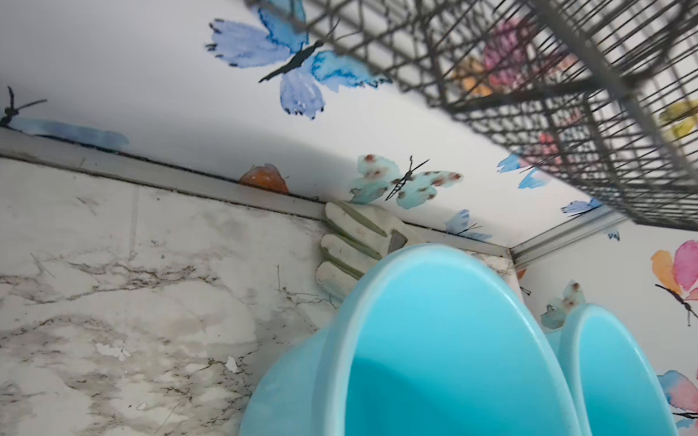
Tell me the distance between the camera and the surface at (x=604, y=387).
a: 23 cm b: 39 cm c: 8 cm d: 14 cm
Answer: b
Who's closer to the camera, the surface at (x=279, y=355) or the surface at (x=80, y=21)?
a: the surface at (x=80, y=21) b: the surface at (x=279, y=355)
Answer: a
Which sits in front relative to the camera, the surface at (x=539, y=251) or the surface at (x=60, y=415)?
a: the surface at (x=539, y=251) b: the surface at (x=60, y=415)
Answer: b
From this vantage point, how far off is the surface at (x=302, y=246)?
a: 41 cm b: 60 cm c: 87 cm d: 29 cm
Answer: a
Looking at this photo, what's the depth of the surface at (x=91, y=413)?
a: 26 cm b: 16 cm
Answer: a
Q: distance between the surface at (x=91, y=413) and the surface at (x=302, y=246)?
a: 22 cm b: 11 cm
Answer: a
